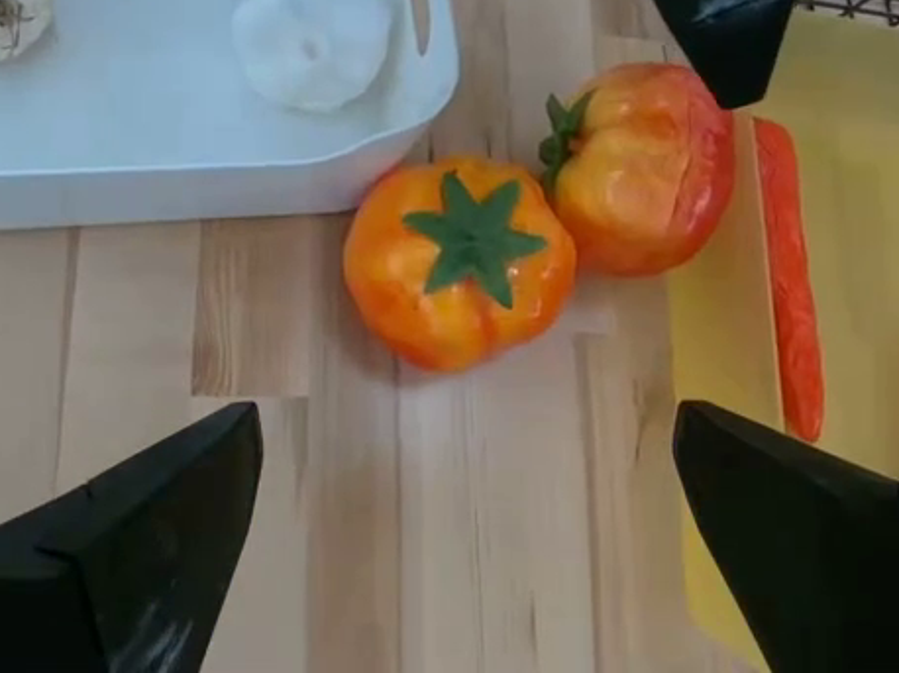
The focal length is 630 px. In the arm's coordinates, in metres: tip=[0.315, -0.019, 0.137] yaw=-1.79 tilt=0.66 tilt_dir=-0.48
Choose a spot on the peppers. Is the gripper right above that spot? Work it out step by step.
Peppers: pixel (790, 285)
Spot straight below the gripper: (364, 468)
Gap right in the picture: about 0.176 m
Gap up in the picture: about 0.076 m
Picture right, in the arm's axes = (cos(yaw), sin(yaw)) = (cos(-1.79), sin(-1.79)) = (-0.217, -0.976)
Picture up, in the arm's axes = (-sin(yaw), cos(yaw)) = (0.976, -0.217)
Move = gap right * picture right + gap up * picture up = 0.176 * (-0.217, -0.976) + 0.076 * (0.976, -0.217) = (0.036, -0.188) m
New position = tip + move = (0.315, -0.019) + (0.036, -0.188) = (0.351, -0.207) m
Distance to move = sqrt(0.036^2 + (-0.188)^2) = 0.191 m
Lined up (within 0.02 m)? 0.191 >= 0.02, so no
